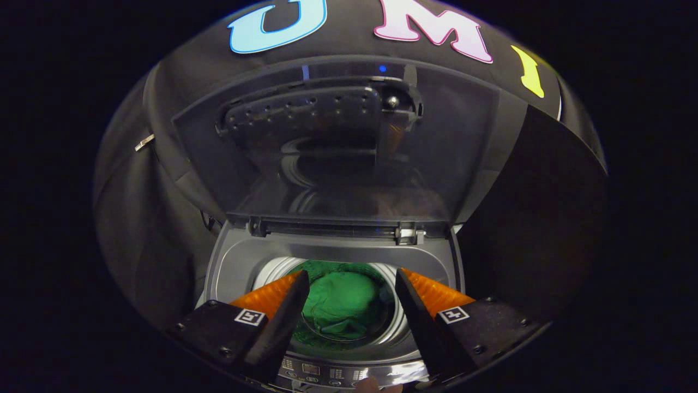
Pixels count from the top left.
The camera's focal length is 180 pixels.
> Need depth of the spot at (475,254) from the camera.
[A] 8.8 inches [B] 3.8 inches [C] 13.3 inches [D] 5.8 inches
A
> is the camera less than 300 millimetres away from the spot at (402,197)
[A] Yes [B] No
A
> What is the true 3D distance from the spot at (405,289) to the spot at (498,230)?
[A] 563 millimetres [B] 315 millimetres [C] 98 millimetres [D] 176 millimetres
D
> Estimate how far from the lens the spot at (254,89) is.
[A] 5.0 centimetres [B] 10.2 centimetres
B
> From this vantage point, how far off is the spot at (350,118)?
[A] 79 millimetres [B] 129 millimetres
B
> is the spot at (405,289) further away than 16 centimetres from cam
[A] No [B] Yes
A
